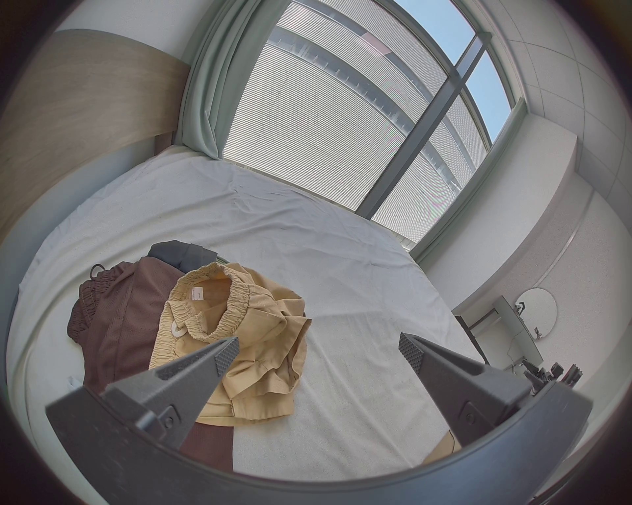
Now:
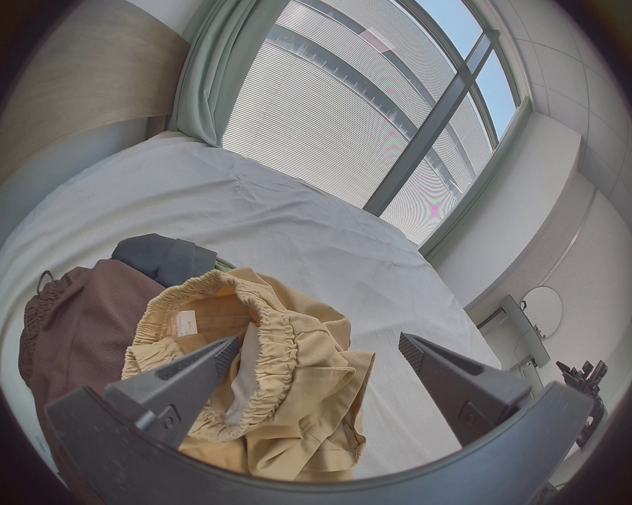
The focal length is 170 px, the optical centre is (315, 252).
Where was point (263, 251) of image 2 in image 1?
[251, 251]
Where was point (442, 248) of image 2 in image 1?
[435, 248]
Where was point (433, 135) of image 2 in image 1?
[424, 137]
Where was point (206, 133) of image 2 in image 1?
[208, 148]
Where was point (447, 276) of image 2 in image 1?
[439, 276]
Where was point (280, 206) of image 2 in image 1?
[270, 215]
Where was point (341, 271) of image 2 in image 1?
[315, 268]
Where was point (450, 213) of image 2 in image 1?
[442, 215]
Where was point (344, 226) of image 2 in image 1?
[328, 230]
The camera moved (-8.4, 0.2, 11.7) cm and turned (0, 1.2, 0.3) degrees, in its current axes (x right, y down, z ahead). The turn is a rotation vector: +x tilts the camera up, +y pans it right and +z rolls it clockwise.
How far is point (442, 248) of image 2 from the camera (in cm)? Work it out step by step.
In image 1: (435, 248)
Lens distortion: too large to triangulate
Estimated depth ≈ 179.0 cm
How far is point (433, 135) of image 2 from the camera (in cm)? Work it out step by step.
In image 1: (424, 137)
Lens distortion: too large to triangulate
Estimated depth ≈ 101.6 cm
